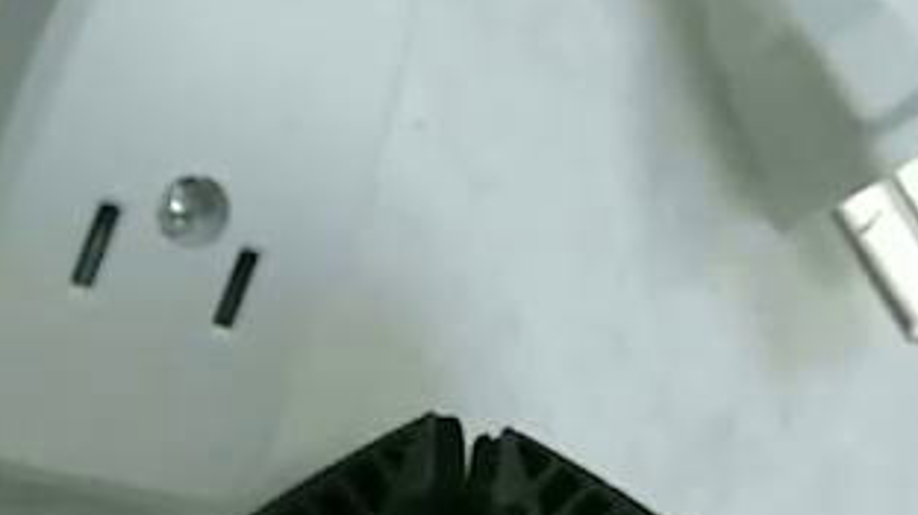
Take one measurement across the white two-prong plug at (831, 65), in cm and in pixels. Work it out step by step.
Actual size ≈ 1.7 cm
Edge pixels: (732, 102), (909, 37)
Apparent size = √((909 − 732)² + (102 − 37)²) = 189 px
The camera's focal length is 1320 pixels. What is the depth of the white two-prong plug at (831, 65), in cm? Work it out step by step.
Depth = focal length × actual size / apparent size = 1320 × 1.7 / 189 = 11.9 cm
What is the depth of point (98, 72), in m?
0.098
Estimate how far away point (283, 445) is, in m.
0.131
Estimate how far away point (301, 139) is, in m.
0.108
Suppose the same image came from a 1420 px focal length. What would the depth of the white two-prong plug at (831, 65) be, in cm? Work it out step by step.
Depth = focal length × actual size / apparent size = 1420 × 1.7 / 189 = 12.8 cm
